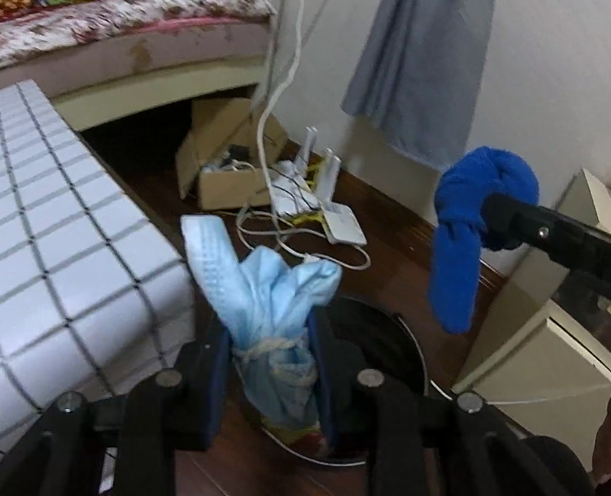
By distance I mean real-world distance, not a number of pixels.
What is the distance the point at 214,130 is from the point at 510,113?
2.762 ft

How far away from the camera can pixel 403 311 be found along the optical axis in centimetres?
76.7

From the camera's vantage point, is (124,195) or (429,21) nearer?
(124,195)

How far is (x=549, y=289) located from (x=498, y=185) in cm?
70.3

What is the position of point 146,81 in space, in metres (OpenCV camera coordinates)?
(-0.366, -0.391, 0.650)

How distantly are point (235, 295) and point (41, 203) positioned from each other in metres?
0.198

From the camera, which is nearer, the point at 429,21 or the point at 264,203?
the point at 429,21

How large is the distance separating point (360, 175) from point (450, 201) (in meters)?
0.851

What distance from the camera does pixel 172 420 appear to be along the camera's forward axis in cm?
6.7

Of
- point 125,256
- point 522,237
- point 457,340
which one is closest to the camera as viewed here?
point 522,237

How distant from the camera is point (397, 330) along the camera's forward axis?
1.427 ft

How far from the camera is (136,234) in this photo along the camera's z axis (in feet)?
0.620

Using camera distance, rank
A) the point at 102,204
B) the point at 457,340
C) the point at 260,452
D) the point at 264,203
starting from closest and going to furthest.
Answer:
the point at 102,204
the point at 260,452
the point at 457,340
the point at 264,203

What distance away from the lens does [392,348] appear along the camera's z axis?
45.4 cm

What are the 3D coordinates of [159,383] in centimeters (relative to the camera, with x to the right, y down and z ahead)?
(-3.6, 3.5, 7.4)

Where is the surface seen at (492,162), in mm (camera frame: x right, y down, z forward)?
(102, -44, 157)

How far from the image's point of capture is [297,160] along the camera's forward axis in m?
1.055

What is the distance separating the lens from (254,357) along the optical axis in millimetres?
99

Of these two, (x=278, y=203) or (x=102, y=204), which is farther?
(x=278, y=203)

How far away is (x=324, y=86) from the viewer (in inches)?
35.68

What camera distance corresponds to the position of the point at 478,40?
0.466m

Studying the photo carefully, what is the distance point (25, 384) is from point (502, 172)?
0.904ft

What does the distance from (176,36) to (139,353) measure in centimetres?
74.2
